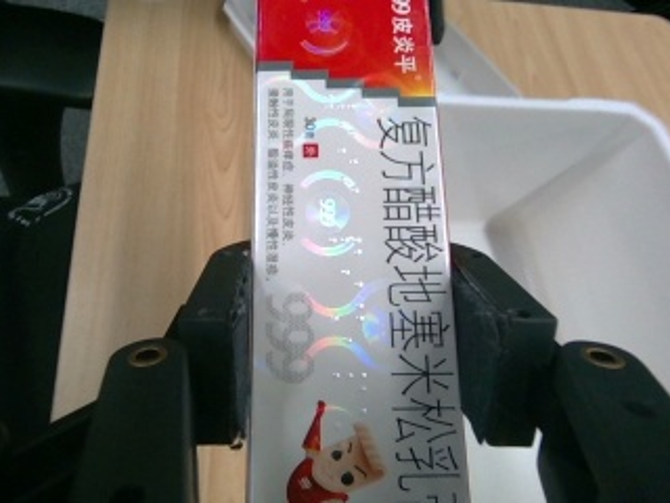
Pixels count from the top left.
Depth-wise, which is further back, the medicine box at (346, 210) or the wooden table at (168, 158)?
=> I'd go with the wooden table.
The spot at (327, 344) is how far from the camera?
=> Looks like 3.5 inches.
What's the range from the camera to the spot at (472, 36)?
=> Somewhere near 17.9 inches.
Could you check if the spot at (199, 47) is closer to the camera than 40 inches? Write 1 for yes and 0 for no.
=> 1
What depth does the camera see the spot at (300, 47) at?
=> It's about 4.2 inches away.
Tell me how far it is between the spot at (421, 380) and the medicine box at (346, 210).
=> My estimate is 1.4 inches.
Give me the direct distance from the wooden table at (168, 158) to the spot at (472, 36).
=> 12.6 inches or so.
